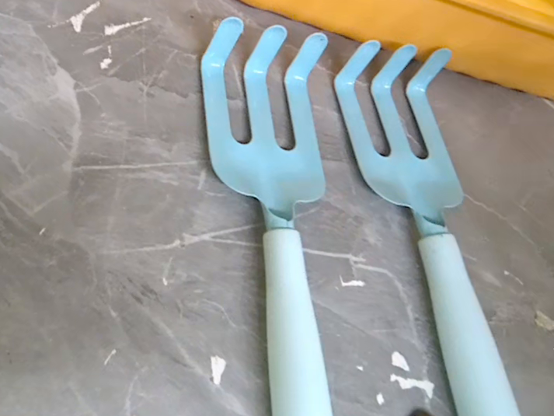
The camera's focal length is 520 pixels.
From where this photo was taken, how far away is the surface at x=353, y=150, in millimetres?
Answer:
317 mm
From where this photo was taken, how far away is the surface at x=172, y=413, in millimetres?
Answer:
223 mm
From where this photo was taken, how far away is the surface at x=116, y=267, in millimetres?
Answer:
227 mm
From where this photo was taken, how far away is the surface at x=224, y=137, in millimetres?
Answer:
271 mm
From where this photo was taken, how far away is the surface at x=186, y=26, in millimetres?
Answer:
286 mm
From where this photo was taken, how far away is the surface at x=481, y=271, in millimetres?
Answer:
334 mm
